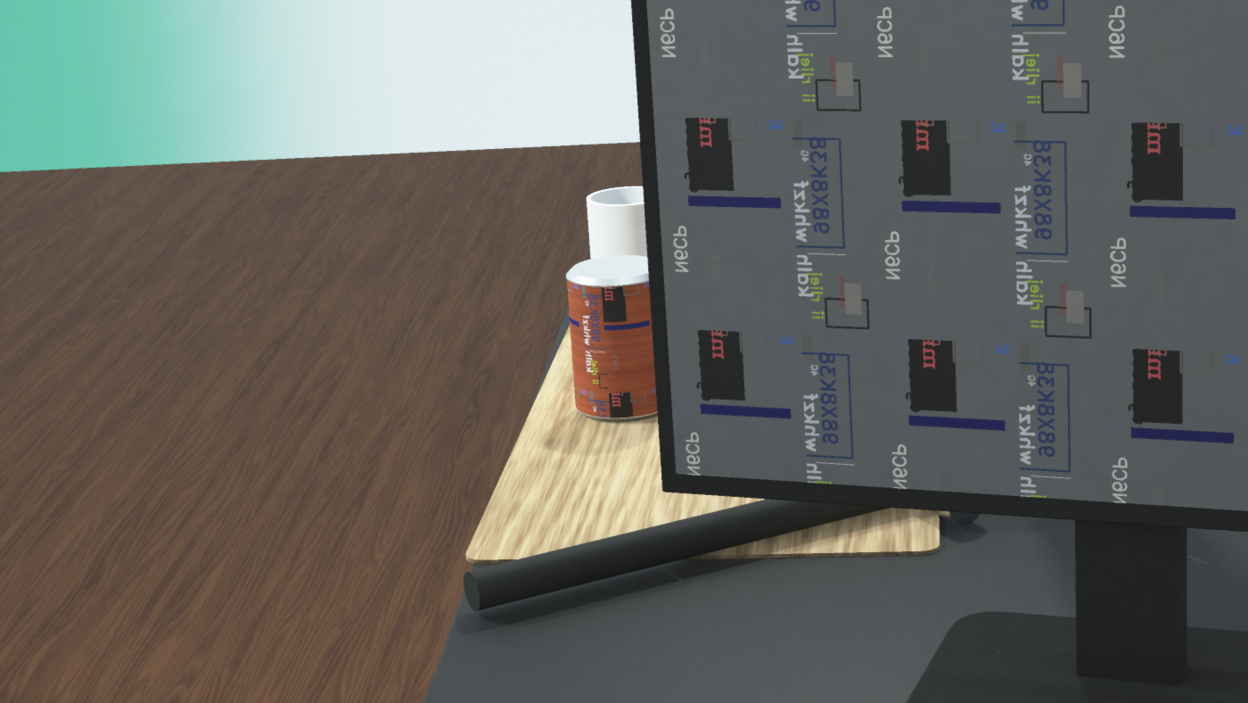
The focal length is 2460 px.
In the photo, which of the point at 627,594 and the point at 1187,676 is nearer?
the point at 1187,676

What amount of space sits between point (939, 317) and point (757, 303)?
0.327 feet

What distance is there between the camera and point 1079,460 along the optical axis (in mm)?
1282

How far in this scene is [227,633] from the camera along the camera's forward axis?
3.460m

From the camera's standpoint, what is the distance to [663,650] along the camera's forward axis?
4.662 ft

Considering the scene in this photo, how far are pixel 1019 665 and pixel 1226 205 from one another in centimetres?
28.9

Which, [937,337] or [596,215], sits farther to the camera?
[596,215]

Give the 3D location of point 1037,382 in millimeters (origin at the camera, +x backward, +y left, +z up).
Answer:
(-1277, -215, -16)

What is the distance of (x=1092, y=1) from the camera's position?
47.59 inches

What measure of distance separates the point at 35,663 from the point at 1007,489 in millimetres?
2365

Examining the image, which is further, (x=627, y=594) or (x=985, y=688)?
(x=627, y=594)

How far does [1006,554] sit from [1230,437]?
29.8 cm

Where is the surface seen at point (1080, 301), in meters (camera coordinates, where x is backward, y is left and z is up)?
(-1.256, -0.234, 0.026)

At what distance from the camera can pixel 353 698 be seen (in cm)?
322.3

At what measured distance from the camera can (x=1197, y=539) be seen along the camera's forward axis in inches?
60.26

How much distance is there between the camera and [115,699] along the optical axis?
10.727ft

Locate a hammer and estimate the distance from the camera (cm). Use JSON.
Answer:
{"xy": [654, 548], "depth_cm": 152.3}

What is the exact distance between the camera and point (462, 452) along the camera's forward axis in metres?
4.142
